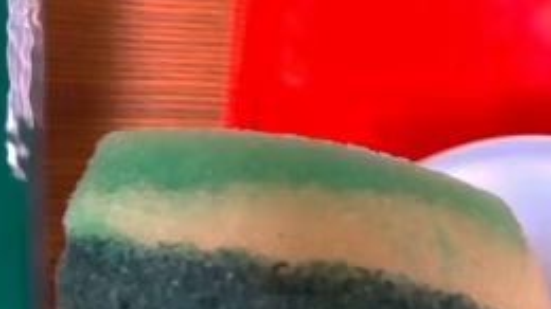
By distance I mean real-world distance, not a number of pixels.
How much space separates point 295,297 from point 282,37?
0.513 ft

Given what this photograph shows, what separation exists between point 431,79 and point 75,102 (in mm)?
113

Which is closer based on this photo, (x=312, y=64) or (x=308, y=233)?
(x=308, y=233)

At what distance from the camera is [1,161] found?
20.3cm

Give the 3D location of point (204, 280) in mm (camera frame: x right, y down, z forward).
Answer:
(-7, 13, 69)

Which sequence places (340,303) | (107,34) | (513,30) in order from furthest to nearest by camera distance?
(513,30), (107,34), (340,303)

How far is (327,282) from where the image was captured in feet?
0.228

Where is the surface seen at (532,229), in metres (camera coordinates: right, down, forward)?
(0.091, 0.027, 0.241)

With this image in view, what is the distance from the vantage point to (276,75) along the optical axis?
0.715ft

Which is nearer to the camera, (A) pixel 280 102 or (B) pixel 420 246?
(B) pixel 420 246

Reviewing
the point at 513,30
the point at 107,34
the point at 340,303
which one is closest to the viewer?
the point at 340,303

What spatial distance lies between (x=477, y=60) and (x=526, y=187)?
0.047 metres

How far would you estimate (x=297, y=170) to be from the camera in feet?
0.249

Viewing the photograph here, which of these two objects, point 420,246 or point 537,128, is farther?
point 537,128

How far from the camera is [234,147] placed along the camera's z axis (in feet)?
0.255

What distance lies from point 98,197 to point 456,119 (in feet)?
0.581

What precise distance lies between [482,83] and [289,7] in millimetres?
70

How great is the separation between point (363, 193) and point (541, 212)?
18.4cm

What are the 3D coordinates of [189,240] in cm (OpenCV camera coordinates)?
(-0.9, 0.9, 7.0)

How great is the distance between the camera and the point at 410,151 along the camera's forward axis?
23.1 cm

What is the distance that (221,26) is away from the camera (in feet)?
0.709

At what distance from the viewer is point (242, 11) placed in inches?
8.20

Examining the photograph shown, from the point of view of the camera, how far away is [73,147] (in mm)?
210
